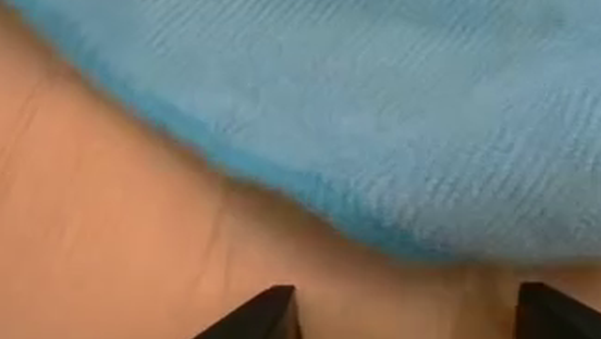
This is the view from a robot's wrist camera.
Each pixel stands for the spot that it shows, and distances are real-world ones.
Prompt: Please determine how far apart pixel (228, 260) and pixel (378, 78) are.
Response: about 4.4 cm

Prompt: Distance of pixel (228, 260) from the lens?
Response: about 10.8 cm

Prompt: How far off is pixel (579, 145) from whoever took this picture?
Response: about 9.3 cm

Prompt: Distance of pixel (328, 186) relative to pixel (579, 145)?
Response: about 4.2 cm

